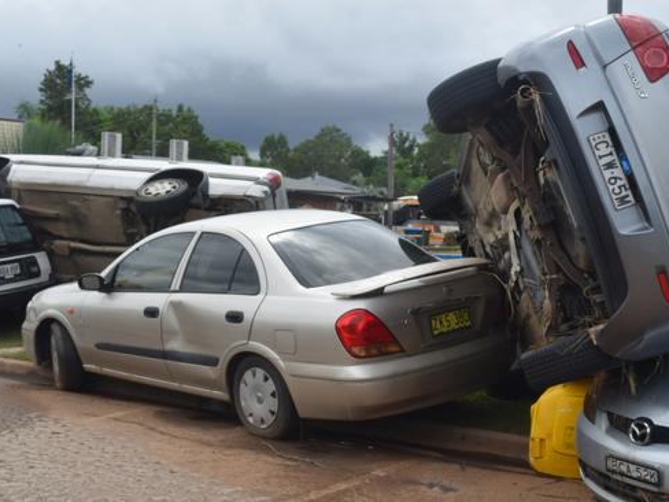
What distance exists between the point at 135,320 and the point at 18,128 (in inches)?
1053

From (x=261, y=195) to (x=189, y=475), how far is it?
4237mm

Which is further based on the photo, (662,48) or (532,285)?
(532,285)

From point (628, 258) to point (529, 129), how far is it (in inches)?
34.5

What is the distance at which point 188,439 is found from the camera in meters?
5.85

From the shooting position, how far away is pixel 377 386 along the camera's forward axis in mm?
5073

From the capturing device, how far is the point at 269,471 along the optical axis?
5085 mm

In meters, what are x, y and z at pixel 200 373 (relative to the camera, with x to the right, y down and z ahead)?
(-0.91, 0.84, 6.00)

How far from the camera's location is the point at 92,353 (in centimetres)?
708

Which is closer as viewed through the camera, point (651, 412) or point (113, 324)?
point (651, 412)

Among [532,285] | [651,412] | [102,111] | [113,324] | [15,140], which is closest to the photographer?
[651,412]

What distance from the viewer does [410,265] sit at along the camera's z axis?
602 cm

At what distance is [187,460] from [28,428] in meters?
1.45

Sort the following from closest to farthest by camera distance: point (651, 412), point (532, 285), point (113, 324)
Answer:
point (651, 412), point (532, 285), point (113, 324)

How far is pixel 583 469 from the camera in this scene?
13.9ft

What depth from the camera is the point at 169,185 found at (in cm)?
907

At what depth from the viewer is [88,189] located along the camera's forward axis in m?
9.84

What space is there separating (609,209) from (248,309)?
2.53m

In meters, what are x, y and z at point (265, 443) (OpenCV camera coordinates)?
(-0.44, 1.23, 5.62)

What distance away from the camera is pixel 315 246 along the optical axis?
592 centimetres

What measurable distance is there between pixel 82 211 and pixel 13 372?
7.39 feet

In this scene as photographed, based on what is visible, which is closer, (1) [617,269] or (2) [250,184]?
(1) [617,269]

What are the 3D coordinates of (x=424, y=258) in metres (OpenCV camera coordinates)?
(0.65, 0.05, 6.31)
